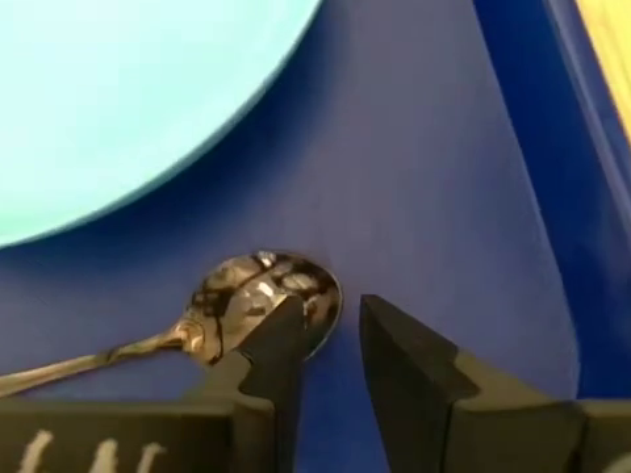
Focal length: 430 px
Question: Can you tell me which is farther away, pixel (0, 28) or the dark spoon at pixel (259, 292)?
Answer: pixel (0, 28)

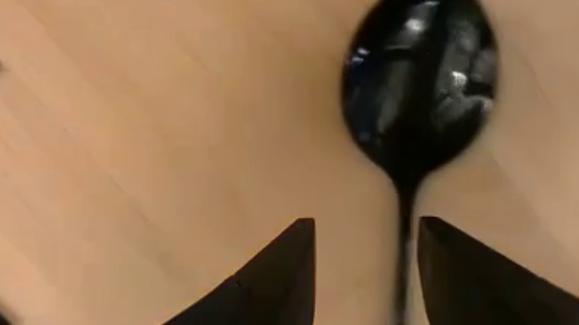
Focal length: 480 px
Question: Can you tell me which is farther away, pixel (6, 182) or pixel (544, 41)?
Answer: pixel (6, 182)

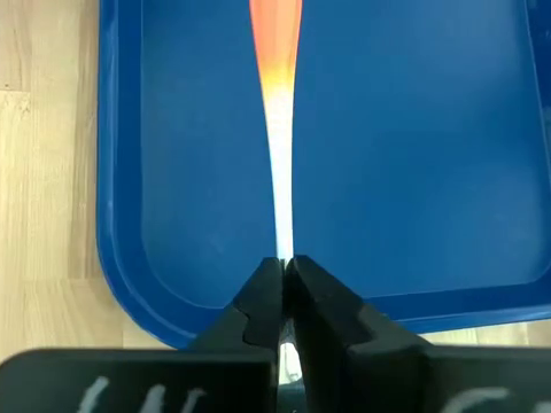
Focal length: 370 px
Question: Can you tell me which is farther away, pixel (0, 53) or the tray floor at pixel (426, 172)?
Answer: the tray floor at pixel (426, 172)

